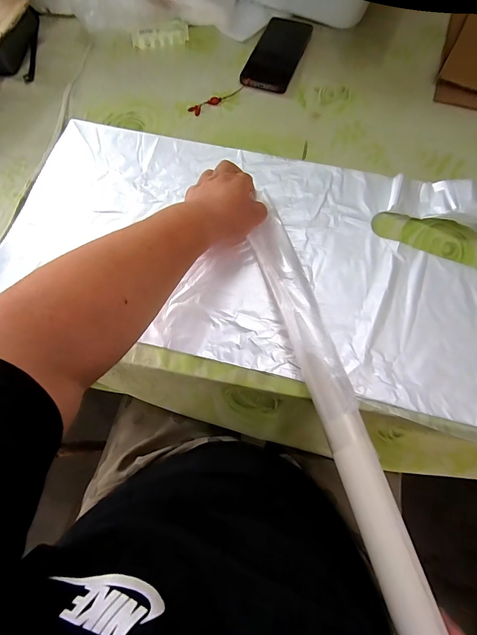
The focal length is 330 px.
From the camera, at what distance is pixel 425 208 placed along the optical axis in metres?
0.43

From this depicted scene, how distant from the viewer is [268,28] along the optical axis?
21.91 inches

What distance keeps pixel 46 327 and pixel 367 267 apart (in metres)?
0.35

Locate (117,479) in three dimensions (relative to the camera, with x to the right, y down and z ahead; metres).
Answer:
(-0.147, 0.197, 0.399)

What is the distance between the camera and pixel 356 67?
531mm

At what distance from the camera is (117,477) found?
0.40 meters

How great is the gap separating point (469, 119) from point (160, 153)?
45.2 cm

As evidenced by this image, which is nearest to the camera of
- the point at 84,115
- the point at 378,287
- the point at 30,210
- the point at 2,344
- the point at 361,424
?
the point at 2,344

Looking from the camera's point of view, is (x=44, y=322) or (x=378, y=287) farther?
(x=378, y=287)

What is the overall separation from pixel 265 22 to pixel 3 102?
17.83 inches

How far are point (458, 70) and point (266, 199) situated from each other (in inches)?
14.93

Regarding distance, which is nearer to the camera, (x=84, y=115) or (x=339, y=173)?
(x=339, y=173)

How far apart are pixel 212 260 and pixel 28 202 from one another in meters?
0.28

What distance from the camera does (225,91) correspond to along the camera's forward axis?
0.52 metres

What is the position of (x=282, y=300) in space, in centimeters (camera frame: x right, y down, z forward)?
(5.0, -2.0, 37.2)

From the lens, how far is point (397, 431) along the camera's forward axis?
16.81 inches

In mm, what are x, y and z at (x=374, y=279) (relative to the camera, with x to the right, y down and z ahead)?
(167, -46, 404)

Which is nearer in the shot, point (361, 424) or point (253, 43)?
point (361, 424)

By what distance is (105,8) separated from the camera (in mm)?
535

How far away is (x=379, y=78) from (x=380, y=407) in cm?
50.9

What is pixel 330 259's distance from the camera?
42.0 cm

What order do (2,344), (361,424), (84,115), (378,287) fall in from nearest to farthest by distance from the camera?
(2,344)
(361,424)
(378,287)
(84,115)

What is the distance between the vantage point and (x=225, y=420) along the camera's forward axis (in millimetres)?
444
